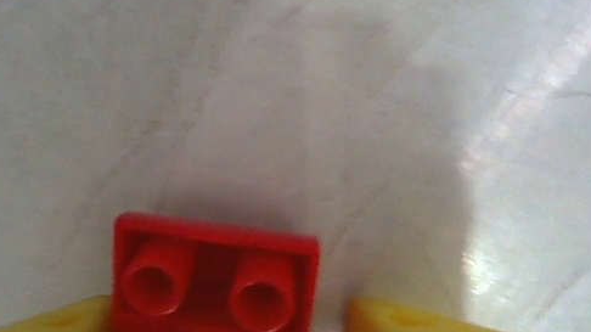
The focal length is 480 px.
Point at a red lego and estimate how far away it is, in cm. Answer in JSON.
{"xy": [214, 297], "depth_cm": 7.9}
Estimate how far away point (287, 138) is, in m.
0.08
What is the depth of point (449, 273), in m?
0.09
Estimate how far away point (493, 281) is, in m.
0.09
